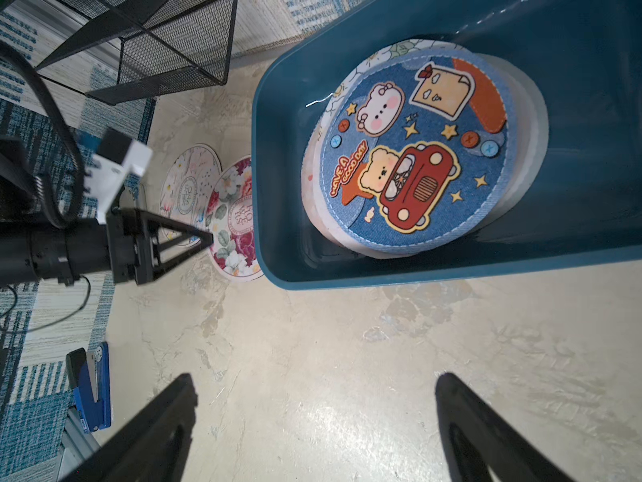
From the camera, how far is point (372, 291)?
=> 29.9 centimeters
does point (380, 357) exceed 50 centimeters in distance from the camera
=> no
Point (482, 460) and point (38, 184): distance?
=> 36.2 centimeters
